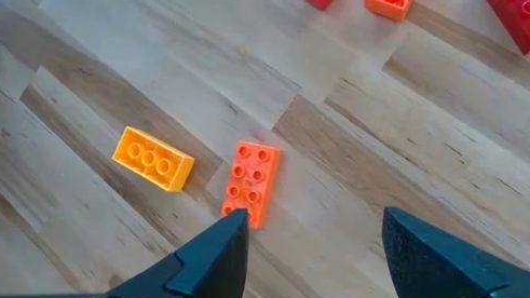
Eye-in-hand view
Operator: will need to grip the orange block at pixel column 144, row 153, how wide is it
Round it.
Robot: approximately 3cm
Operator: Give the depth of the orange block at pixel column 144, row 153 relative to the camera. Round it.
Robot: approximately 29cm
